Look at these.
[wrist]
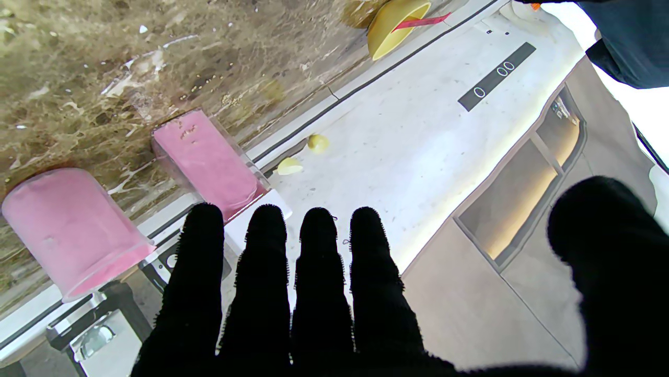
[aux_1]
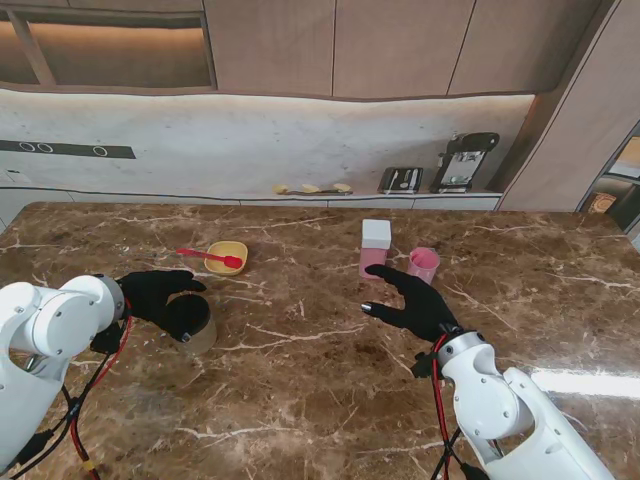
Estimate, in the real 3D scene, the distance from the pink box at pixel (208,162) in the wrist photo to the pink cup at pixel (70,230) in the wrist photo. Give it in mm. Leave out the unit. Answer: 108
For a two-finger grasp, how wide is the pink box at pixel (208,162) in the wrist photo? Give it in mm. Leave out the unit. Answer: 64
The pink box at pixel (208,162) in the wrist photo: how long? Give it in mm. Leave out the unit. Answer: 102
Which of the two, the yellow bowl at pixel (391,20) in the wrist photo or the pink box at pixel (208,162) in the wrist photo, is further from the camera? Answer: yellow bowl
